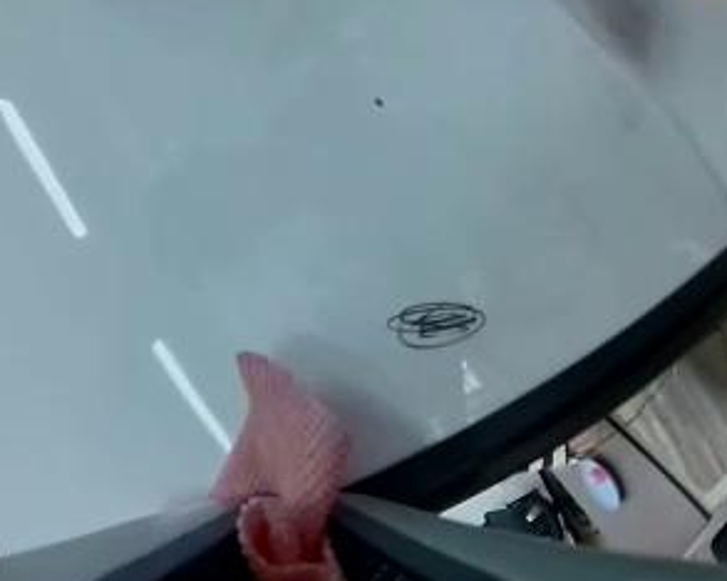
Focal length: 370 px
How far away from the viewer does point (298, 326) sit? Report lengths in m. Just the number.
0.116
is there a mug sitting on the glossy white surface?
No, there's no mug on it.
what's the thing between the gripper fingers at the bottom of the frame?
a pink textured cloth
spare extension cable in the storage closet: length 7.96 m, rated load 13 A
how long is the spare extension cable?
7.96 m
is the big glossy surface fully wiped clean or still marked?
still marked
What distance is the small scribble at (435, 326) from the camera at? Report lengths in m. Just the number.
0.121
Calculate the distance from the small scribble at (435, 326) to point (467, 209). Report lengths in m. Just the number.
0.040
